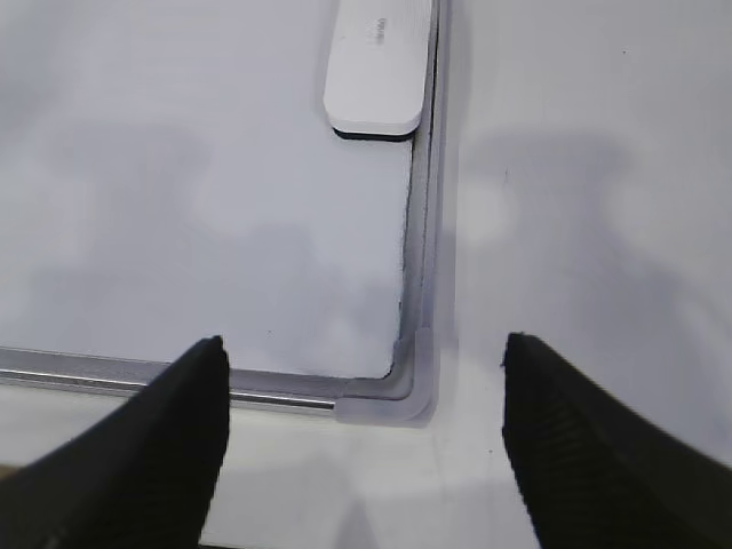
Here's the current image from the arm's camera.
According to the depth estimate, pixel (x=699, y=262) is 32.0 cm from the camera.
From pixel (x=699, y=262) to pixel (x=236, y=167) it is 28.0 cm.
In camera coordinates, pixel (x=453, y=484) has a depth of 27.2 cm.
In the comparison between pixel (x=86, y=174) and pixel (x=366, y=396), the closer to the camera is pixel (x=366, y=396).
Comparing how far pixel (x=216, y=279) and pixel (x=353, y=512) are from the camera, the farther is pixel (x=216, y=279).
